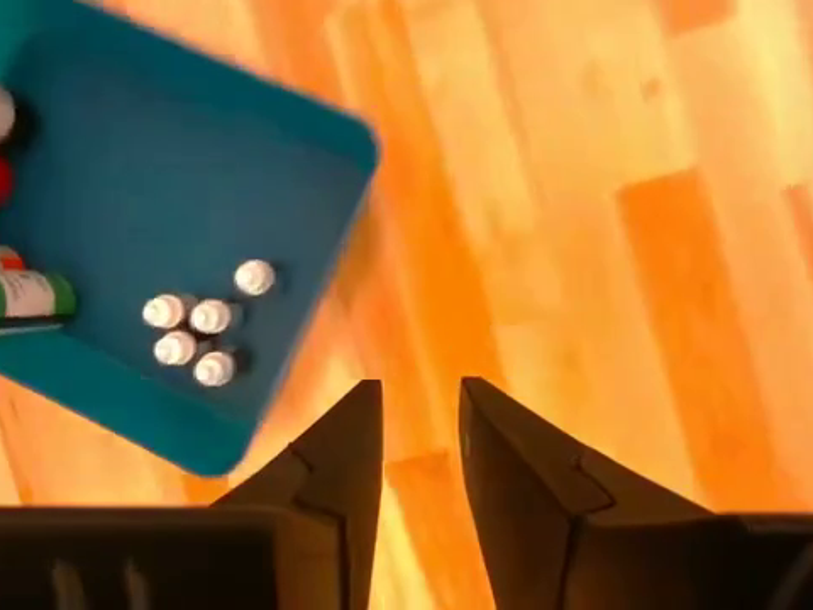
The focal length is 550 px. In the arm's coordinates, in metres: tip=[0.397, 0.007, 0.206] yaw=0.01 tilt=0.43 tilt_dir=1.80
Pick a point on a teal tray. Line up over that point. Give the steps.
Teal tray: pixel (195, 171)
Spot straight below the gripper: (430, 368)
Offset right in the picture: about -0.136 m
Offset up in the picture: about 0.116 m
Picture right, in the arm's axes = (cos(yaw), sin(yaw)) = (cos(0.01), sin(0.01)) = (1.000, 0.010)
Picture up, in the arm's axes = (-sin(yaw), cos(yaw)) = (-0.010, 1.000)
Move = offset right * picture right + offset up * picture up = -0.136 * (1.000, 0.010) + 0.116 * (-0.010, 1.000) = (-0.137, 0.115) m
Goal = tip + move = (0.397, 0.007) + (-0.137, 0.115) = (0.260, 0.122) m
Length of the move = sqrt((-0.137)^2 + 0.115^2) = 0.179 m
Lined up to begin with (within 0.02 m)? 0.179 >= 0.02, so no
